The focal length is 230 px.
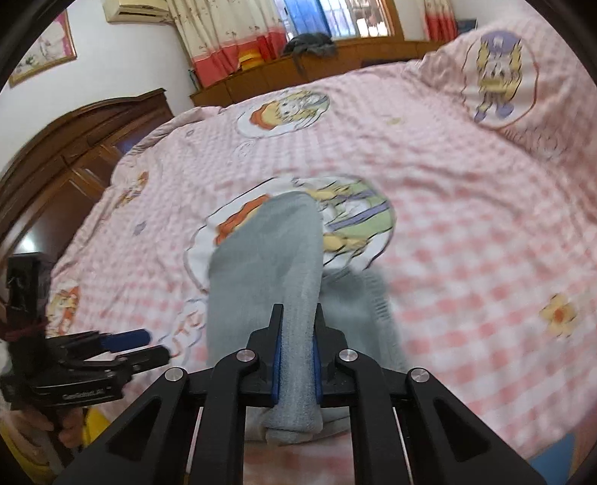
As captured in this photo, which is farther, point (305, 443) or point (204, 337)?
point (204, 337)

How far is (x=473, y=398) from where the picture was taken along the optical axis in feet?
0.376

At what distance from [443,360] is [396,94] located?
0.803m

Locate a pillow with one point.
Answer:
(500, 80)

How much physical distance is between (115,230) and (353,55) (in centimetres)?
227.6

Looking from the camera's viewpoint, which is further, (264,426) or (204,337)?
(204,337)

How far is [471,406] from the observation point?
0.364 ft

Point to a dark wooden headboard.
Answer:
[72, 155]

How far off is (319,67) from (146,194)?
6.336 ft

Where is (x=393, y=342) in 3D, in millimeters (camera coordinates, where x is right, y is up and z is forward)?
(71, -75, 154)

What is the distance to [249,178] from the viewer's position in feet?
1.616

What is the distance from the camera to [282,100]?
0.755 m

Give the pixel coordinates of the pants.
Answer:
(269,261)

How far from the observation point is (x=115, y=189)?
81.8 centimetres

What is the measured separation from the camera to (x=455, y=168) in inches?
12.26

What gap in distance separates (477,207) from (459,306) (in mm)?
166

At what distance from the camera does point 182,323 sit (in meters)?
0.270

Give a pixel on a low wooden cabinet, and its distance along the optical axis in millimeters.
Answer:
(318, 68), 1727 millimeters

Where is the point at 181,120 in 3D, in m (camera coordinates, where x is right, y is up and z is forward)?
(-0.610, 0.643, 0.988)

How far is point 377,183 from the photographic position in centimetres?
35.5

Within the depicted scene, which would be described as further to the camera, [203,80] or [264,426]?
[203,80]
